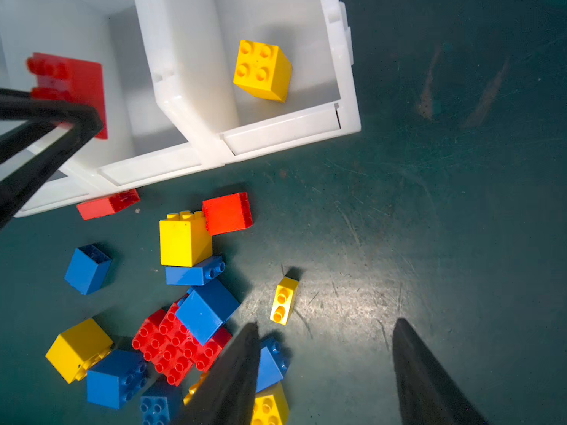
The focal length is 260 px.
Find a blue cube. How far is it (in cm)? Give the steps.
Pixel: (211, 304)
Edges: (188, 290), (222, 325)
Apparent span = sqrt((222 - 188)**2 + (325 - 290)**2) = 49 px
Physical span ~ 4.3 cm
Depth = focal length * physical span / apparent span = 260 * 4.3 / 49 = 22.8 cm
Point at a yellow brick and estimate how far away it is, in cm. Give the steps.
Pixel: (84, 344)
Edges: (63, 332), (93, 365)
Apparent span = sqrt((93 - 63)**2 + (365 - 332)**2) = 45 px
Physical span ~ 4.4 cm
Depth = focal length * physical span / apparent span = 260 * 4.4 / 45 = 25.4 cm
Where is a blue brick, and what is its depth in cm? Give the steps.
Pixel: (117, 377)
Edges: (100, 361), (131, 398)
Apparent span = sqrt((131 - 100)**2 + (398 - 361)**2) = 48 px
Physical span ~ 4.9 cm
Depth = focal length * physical span / apparent span = 260 * 4.9 / 48 = 26.5 cm
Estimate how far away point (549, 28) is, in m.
0.197
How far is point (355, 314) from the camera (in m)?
0.237
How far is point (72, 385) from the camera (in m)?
0.301
